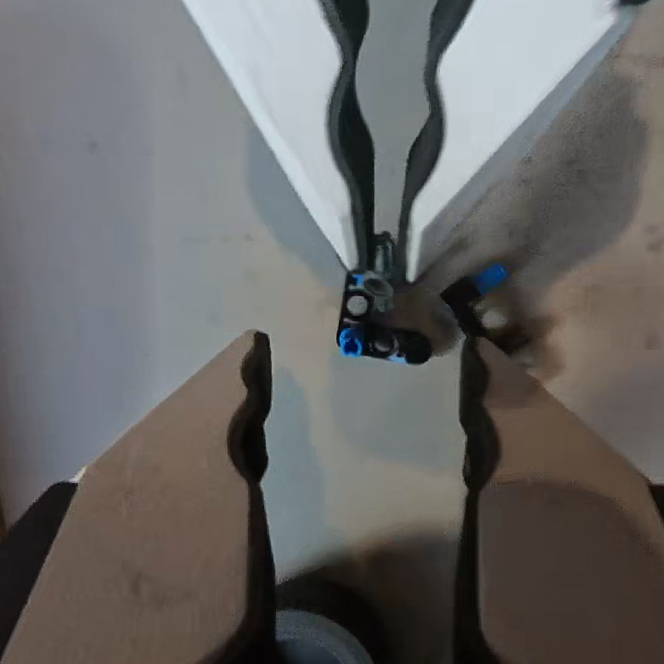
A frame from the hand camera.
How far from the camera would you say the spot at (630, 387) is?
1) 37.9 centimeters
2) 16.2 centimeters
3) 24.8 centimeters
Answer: 2
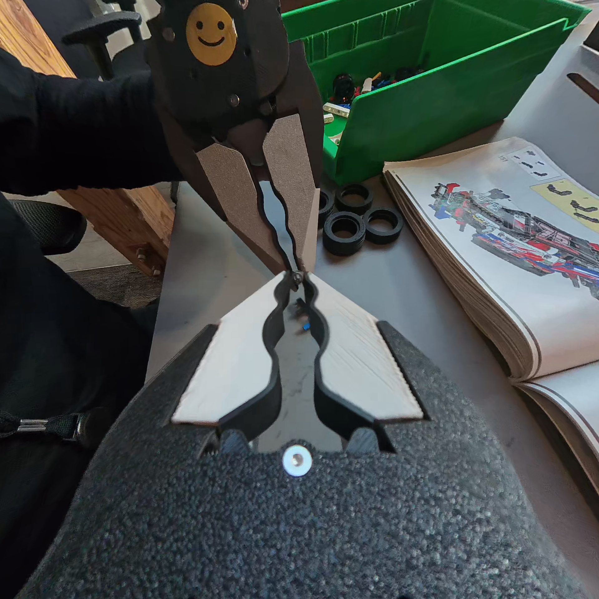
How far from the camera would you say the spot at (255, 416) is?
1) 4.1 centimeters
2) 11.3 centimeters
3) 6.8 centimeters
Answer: 3
